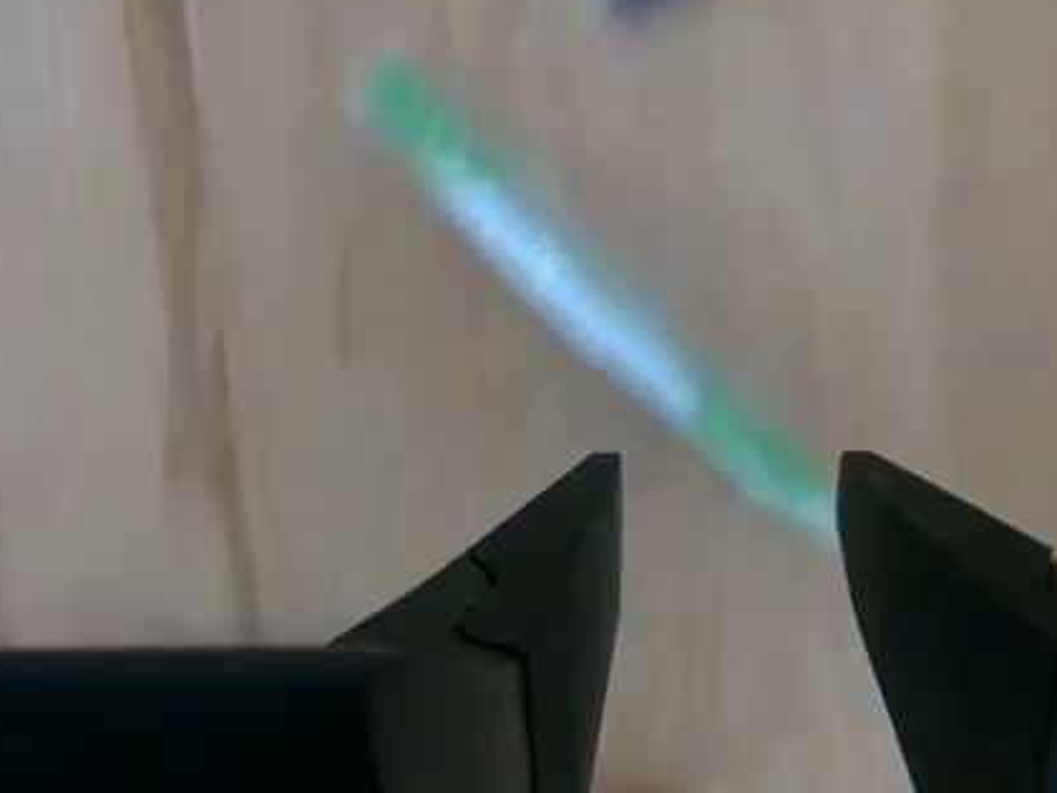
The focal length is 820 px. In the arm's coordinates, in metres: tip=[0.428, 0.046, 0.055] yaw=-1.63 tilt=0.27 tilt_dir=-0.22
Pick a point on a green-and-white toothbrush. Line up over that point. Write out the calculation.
Green-and-white toothbrush: at (595, 318)
Going straight down, the gripper lands at: (697, 425)
Offset right in the image ≈ -0.018 m
Offset up in the image ≈ 0.019 m
Image right, in the arm's axes = (cos(yaw), sin(yaw)) = (cos(-1.63), sin(-1.63)) = (-0.059, -0.998)
Image up, in the arm's axes = (-sin(yaw), cos(yaw)) = (0.998, -0.059)
Move = offset right * image right + offset up * image up = -0.018 * (-0.059, -0.998) + 0.019 * (0.998, -0.059) = (0.020, 0.017) m
Target = tip + move = (0.428, 0.046) + (0.020, 0.017) = (0.448, 0.063) m
Length of the move = sqrt(0.020^2 + 0.017^2) = 0.026 m
Already lined up (within 0.02 m)? 0.026 >= 0.02, so no
